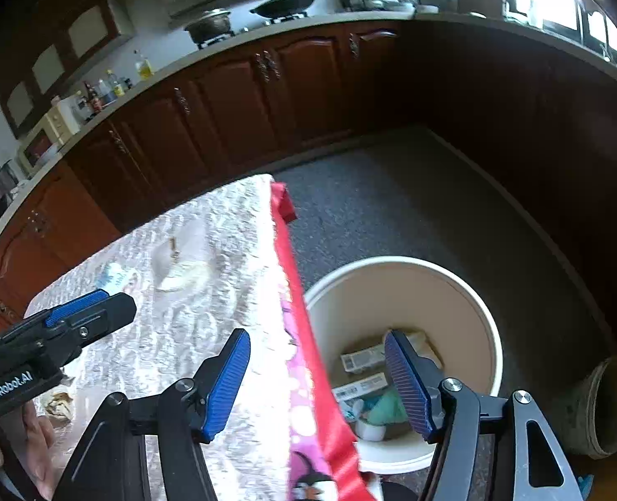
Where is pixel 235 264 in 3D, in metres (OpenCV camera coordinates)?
(-0.083, 0.015, 0.285)

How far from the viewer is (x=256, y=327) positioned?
0.218 metres

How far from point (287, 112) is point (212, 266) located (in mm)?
1138

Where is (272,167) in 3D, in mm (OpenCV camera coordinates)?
(-198, -466, 1381)

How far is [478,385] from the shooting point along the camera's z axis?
246mm

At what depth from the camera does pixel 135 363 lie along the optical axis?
23.1cm

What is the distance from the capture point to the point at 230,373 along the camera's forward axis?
8.9 centimetres

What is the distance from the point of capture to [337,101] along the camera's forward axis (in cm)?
119.2

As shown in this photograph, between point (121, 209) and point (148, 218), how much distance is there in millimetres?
186

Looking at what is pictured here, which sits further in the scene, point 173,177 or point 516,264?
point 173,177

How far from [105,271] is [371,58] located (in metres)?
1.410

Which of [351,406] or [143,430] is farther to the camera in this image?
[351,406]

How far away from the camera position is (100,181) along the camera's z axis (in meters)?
1.043

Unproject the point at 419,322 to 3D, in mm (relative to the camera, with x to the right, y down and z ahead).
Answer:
(192, 122, 401)

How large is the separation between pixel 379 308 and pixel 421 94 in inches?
54.94

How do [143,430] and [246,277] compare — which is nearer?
[143,430]

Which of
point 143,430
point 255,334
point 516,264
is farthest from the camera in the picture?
point 516,264

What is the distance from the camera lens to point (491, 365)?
0.774 feet

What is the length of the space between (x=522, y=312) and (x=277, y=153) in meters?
1.351

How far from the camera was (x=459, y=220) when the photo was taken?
94.7cm

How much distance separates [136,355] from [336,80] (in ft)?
4.461

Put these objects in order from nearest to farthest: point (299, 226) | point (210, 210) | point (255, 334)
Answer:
1. point (255, 334)
2. point (210, 210)
3. point (299, 226)

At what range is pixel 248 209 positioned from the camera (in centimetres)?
34.7
